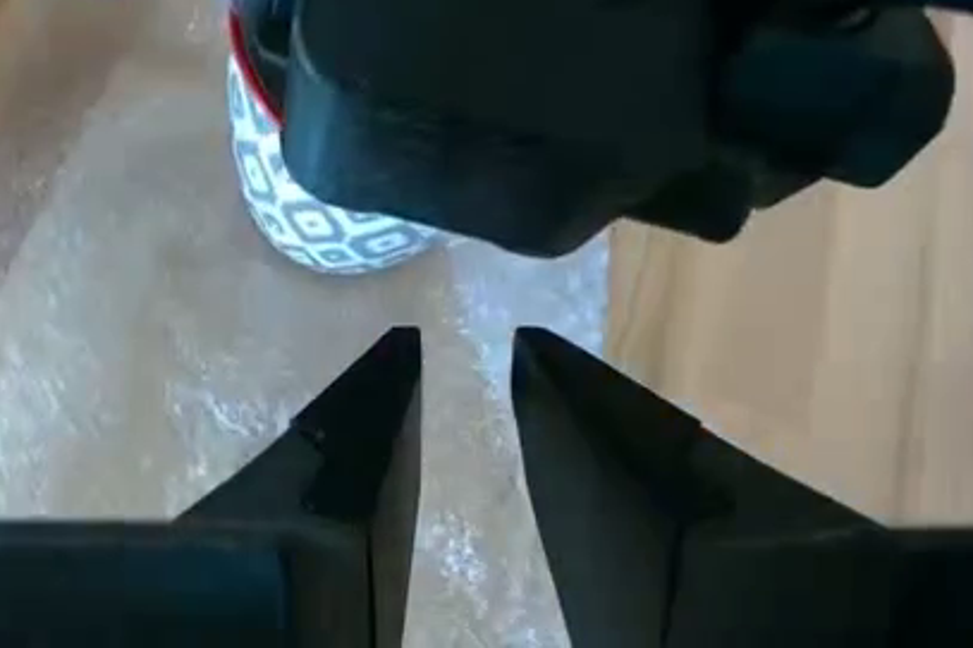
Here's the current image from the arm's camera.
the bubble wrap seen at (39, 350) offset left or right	12.2 centimetres left
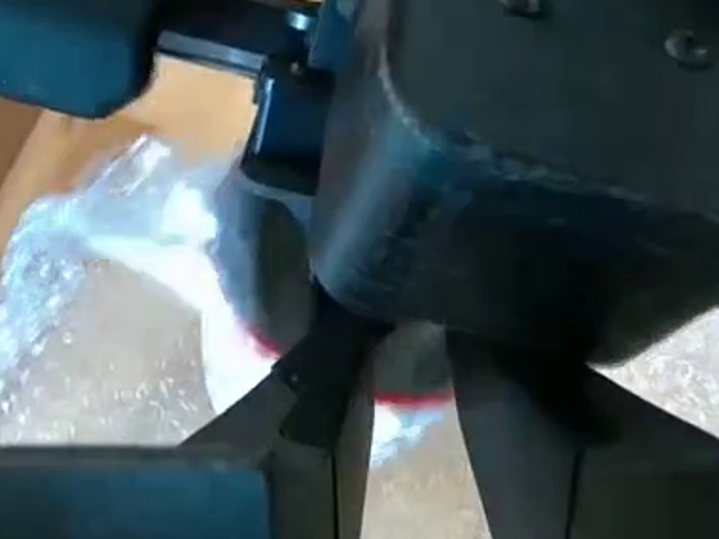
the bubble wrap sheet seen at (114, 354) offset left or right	10.1 centimetres left
